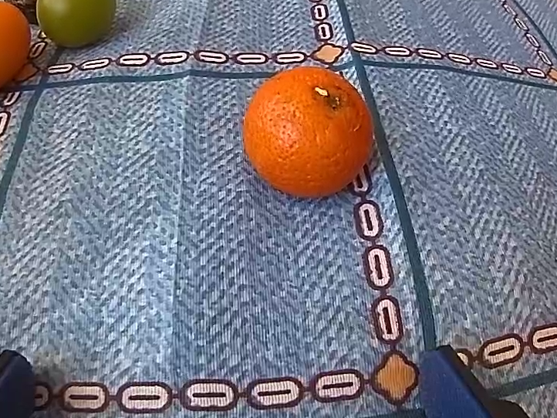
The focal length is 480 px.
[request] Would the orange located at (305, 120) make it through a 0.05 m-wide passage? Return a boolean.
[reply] True
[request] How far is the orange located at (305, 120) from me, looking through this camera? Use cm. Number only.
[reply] 13
